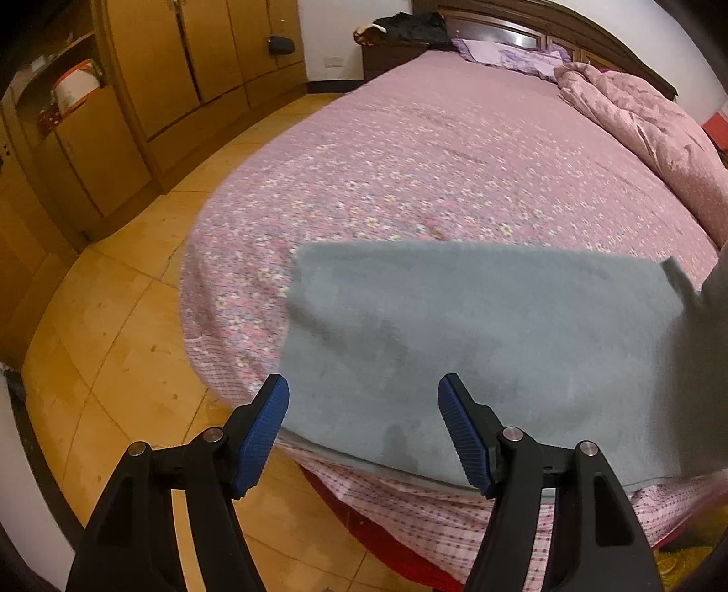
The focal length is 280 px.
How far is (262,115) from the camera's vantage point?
166.4cm

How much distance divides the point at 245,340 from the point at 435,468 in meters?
0.158

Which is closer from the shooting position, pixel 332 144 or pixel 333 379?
pixel 333 379

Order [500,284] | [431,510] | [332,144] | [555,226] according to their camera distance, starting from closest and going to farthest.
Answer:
[431,510]
[500,284]
[555,226]
[332,144]

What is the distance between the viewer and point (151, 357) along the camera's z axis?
0.649 m

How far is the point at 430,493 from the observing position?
135 millimetres

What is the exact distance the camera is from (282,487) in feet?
1.578

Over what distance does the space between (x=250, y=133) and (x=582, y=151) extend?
184.4 centimetres

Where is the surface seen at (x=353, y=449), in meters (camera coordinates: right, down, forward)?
(-0.006, 0.092, 0.152)

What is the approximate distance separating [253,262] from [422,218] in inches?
5.39

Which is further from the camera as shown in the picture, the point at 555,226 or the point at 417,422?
the point at 555,226

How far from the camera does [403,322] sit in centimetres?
16.3

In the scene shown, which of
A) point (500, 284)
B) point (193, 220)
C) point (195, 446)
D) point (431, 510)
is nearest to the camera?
point (195, 446)

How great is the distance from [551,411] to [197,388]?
73.7 cm

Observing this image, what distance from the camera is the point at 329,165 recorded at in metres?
0.265

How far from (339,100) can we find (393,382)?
0.535 m

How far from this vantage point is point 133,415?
0.544 m

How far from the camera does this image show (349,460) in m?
0.152

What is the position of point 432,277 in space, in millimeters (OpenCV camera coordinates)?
(43, -12, 176)

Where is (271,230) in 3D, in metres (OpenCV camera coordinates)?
(-0.075, -0.054, 0.217)

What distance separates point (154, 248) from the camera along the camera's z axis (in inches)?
36.45

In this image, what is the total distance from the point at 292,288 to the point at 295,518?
0.538 meters

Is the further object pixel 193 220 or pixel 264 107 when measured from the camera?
pixel 264 107
